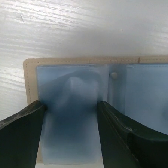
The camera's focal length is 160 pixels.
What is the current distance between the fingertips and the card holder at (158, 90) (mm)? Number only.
80

